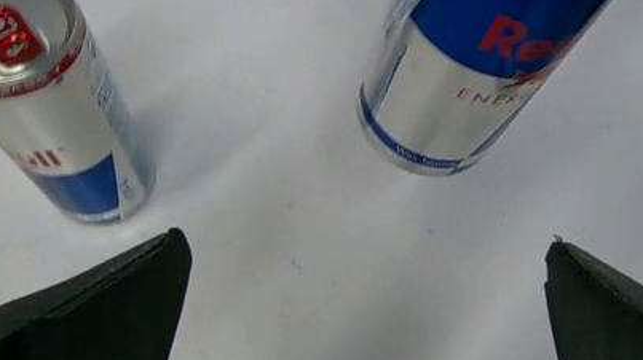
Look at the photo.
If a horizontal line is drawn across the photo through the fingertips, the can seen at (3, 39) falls above it.
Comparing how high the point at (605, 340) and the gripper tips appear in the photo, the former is lower.
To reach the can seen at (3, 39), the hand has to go left.
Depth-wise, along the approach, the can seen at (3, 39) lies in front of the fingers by 3.5 in.
